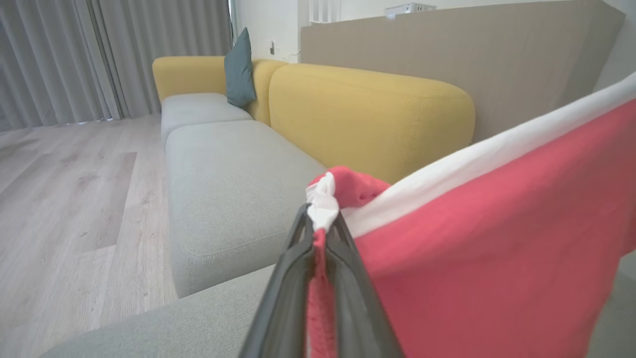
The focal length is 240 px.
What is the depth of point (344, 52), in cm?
127.8
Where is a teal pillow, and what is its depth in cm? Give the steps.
Pixel: (239, 82)
Opposite edges: (235, 42), (242, 106)
Apparent size = sqrt((242 - 235)^2 + (106 - 42)^2) = 64 px
True size: about 43.4 cm
Distance from the camera = focal length * true size / apparent size = 240 * 43.4 / 64 = 162.8 cm
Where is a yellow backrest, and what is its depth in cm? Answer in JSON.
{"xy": [376, 122], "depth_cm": 73.0}
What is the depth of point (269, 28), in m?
2.074
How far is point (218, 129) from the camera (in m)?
1.296
